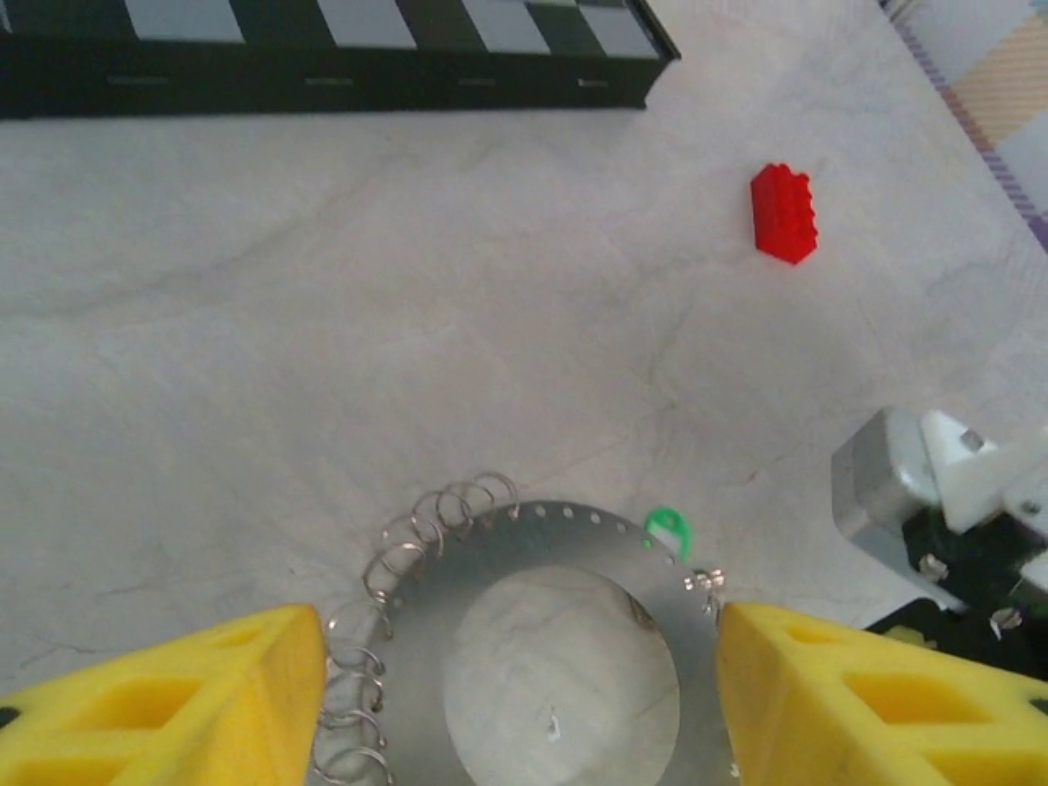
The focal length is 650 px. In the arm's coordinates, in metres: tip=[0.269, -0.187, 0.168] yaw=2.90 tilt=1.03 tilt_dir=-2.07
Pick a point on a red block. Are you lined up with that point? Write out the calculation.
Red block: pixel (783, 213)
Going straight down, the gripper lands at: (341, 710)
Offset right in the image ≈ 0.229 m
Offset up in the image ≈ 0.281 m
Image right, in the arm's axes = (cos(yaw), sin(yaw)) = (cos(2.90), sin(2.90)) = (-0.971, 0.239)
Image up, in the arm's axes = (-sin(yaw), cos(yaw)) = (-0.239, -0.971)
Move = offset right * image right + offset up * image up = 0.229 * (-0.971, 0.239) + 0.281 * (-0.239, -0.971) = (-0.290, -0.218) m
Target = tip + move = (0.269, -0.187) + (-0.290, -0.218) = (-0.021, -0.405) m
Distance to move = sqrt((-0.290)^2 + (-0.218)^2) = 0.363 m
Lined up (within 0.02 m)? 0.363 >= 0.02, so no
